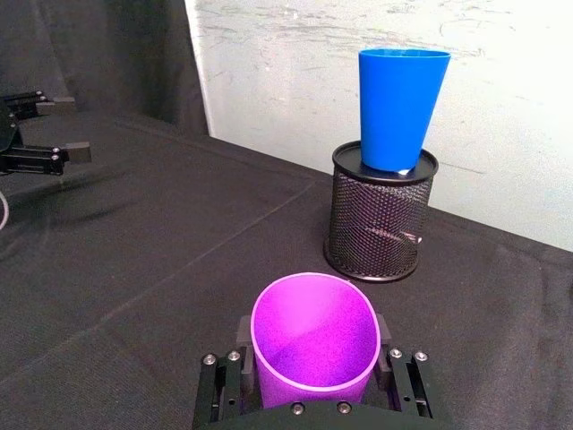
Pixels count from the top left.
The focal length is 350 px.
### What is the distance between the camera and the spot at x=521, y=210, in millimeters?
Roughly 601 mm.

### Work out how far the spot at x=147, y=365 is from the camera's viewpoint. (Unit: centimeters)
Roughly 23.3 cm.

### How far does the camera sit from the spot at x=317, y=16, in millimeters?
Roughly 705 mm.

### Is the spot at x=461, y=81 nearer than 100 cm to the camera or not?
Yep.

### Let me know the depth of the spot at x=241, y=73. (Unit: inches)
Roughly 35.9 in.

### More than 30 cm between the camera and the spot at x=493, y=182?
Yep.

